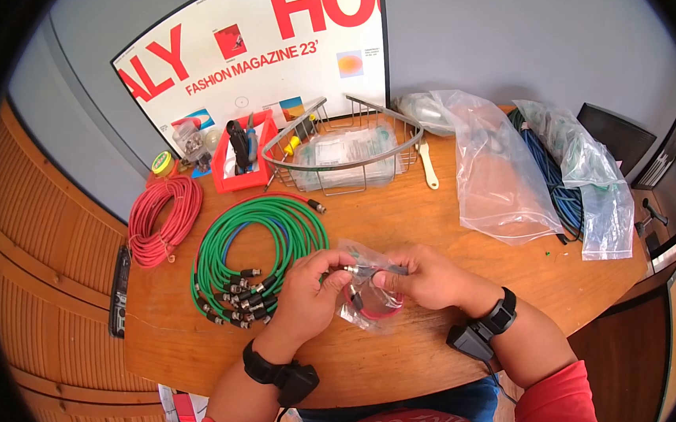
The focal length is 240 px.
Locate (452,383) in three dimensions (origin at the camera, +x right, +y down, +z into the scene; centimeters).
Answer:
(16.5, 24.9, 25.6)

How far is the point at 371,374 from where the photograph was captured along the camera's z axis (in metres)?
0.287

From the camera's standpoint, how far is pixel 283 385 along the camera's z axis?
0.792 ft

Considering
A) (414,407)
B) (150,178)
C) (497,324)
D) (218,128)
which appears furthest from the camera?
(150,178)

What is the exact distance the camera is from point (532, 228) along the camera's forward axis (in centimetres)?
34.0

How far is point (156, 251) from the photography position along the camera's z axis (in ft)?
1.353

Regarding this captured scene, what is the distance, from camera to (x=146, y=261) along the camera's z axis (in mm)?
437

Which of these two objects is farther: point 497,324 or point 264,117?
point 264,117

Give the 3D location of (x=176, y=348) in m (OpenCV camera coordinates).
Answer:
(-0.330, 0.268, 0.347)

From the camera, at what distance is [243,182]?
1.536 feet

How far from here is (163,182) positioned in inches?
19.55

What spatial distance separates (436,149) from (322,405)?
0.516m

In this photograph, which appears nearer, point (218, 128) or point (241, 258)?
point (241, 258)

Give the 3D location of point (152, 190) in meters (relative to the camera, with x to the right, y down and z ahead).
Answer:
(-0.483, -0.061, 0.491)

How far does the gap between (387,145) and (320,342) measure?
0.373 metres

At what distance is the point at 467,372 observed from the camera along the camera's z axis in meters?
0.255

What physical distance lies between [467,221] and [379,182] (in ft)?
0.579

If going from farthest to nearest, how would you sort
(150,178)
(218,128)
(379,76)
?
1. (150,178)
2. (218,128)
3. (379,76)

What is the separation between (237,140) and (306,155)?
5.71 inches

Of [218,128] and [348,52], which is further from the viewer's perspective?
[218,128]

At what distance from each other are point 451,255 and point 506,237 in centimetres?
11.3

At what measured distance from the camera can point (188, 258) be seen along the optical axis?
447mm

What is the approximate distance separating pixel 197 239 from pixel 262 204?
0.179 meters
